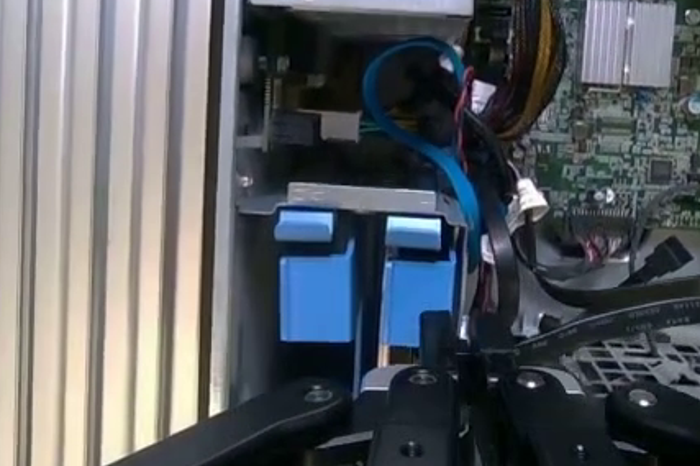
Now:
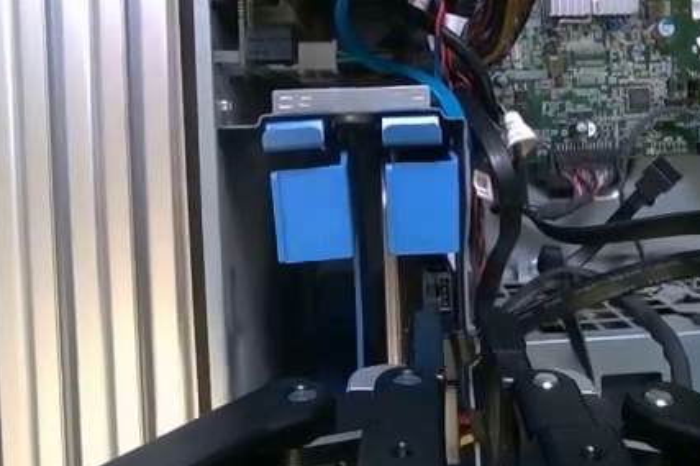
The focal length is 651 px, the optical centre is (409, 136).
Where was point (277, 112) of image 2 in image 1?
[292, 202]
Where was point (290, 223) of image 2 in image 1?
[295, 306]
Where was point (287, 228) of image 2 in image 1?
[291, 311]
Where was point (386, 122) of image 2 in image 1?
[391, 221]
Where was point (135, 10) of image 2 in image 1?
[181, 35]
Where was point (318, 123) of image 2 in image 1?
[328, 217]
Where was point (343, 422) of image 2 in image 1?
on the gripper
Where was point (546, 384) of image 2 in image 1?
on the gripper
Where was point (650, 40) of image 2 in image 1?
[678, 114]
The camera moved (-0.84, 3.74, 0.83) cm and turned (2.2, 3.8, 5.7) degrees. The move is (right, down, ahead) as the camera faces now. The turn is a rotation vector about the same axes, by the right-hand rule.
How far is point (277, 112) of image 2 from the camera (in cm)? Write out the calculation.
Same point in image 1: (292, 202)
Lens distortion: small
Corrected for the turn = (292, 202) rotated by (-2.2, -3.8, -5.7) degrees = (255, 242)
Disparity in y = 242 - 112 = 130 px
Pixels from centre = 242 - 136 = 106 px
Depth = (focal length · move down - pixels from centre · move ahead) / disparity = (651 · 3.74 - 106 · 0.83) / 130 = (2434.74 - 87.98) / 130 = 2346.76 / 130 = 18.1 cm
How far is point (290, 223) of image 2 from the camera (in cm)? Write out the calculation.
Same point in image 1: (295, 306)
Lens distortion: small
Corrected for the turn = (295, 306) rotated by (-2.2, -3.8, -5.7) degrees = (268, 348)
Disparity in y = 348 - 223 = 125 px
Pixels from centre = 348 - 136 = 212 px
Depth = (focal length · move down - pixels from centre · move ahead) / disparity = (651 · 3.74 - 212 · 0.83) / 125 = (2434.74 - 175.96) / 125 = 2258.78 / 125 = 18.1 cm
